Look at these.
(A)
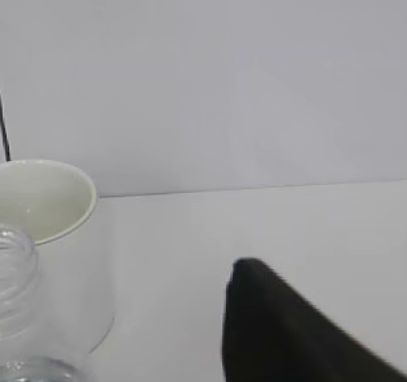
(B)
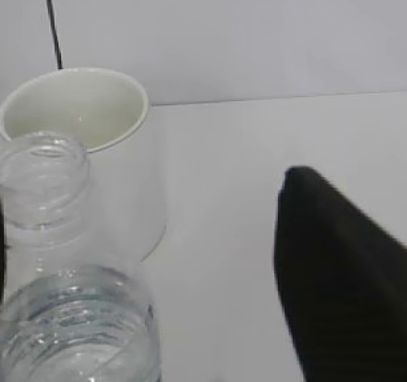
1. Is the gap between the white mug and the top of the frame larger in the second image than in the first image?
No.
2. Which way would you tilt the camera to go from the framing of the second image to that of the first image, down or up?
Up.
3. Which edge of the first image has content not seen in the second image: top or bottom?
Top.
